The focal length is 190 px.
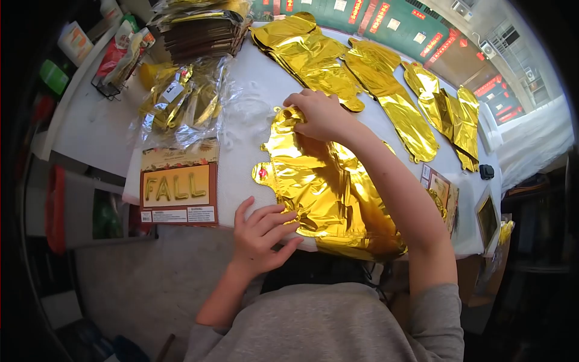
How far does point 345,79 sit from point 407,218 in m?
0.342

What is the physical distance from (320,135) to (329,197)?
0.125m

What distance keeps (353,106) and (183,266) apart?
1082 millimetres

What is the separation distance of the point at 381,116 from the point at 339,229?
273mm

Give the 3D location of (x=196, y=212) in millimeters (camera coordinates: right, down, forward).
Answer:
(-184, 38, 309)

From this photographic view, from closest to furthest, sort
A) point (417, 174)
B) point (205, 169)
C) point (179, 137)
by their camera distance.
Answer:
point (179, 137) < point (205, 169) < point (417, 174)

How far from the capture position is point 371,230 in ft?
1.106

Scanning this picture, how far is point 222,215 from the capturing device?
31.5cm

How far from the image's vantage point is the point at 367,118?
366mm

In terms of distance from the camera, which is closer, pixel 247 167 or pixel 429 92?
pixel 247 167

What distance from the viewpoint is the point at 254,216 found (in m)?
0.294

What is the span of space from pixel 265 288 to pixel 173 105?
0.472 m

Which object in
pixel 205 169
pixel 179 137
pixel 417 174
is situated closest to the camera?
pixel 179 137

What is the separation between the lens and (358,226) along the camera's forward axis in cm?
33.8

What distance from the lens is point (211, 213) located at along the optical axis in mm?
311

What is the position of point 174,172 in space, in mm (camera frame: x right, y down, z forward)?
(-243, -40, 312)

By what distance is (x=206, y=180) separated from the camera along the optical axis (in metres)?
0.317

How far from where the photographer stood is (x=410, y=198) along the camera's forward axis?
0.222m

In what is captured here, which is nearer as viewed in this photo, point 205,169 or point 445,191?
point 205,169

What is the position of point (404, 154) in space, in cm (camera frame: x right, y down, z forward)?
(24.6, -8.6, 36.6)

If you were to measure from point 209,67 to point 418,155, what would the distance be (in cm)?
52.6

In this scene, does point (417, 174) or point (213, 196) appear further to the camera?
point (417, 174)

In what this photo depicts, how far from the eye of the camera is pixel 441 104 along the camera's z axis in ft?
1.208
